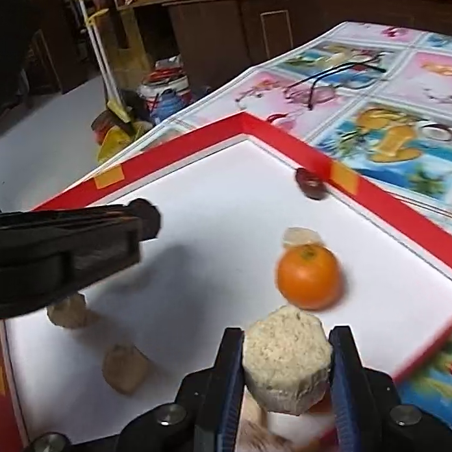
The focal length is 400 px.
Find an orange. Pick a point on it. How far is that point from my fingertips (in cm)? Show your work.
Where the fingertips would meet: at (287, 350), depth ≈ 12.9 cm
Orange: at (308, 270), depth ≈ 19.8 cm
Forward = object depth − fingertip depth = 19.8 − 12.9 = 6.9 cm
Right of the fingertips ≈ 1.1 cm
Down from the fingertips ≈ -2.1 cm
Total distance = √(forward² + right² + down²) = √(6.9² + 1.1² + (-2.1)²) = 7.3 cm
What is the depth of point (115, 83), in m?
1.904
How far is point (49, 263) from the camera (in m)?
0.095
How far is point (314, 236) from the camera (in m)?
0.237
